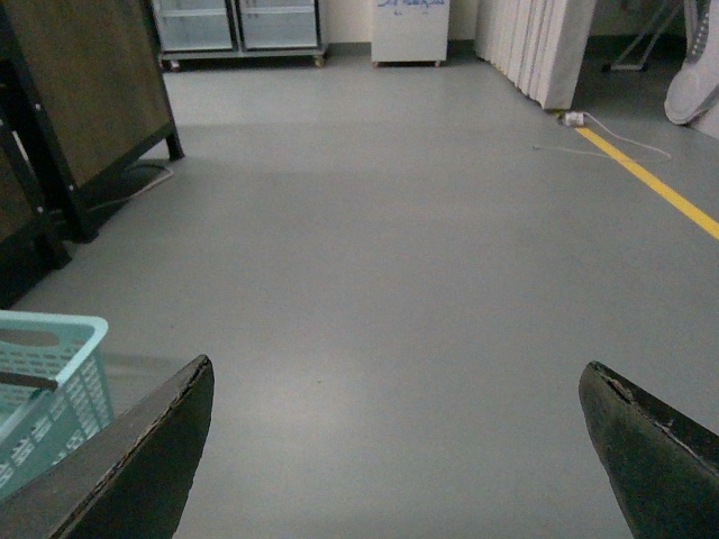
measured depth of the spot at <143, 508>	7.3 centimetres.
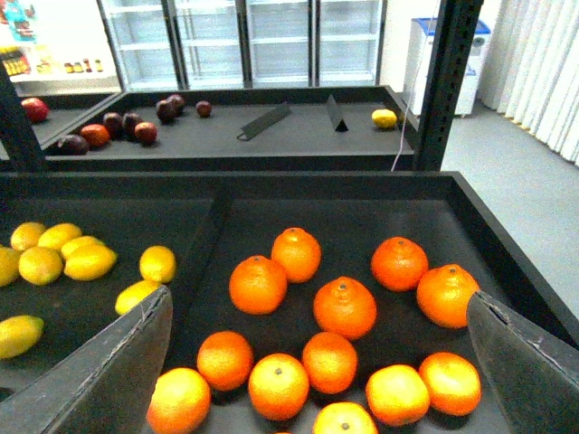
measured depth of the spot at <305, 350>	50.3 centimetres.
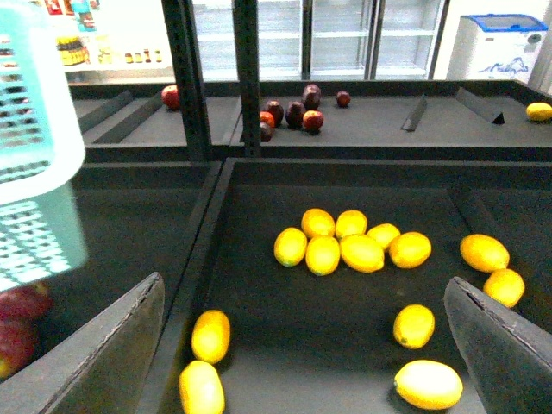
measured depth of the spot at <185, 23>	74.8 centimetres.
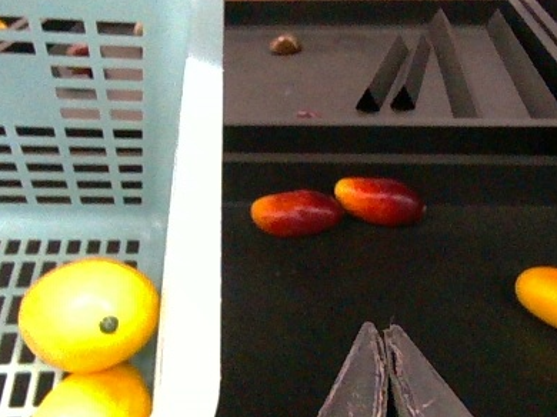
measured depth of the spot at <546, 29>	118.6 centimetres.
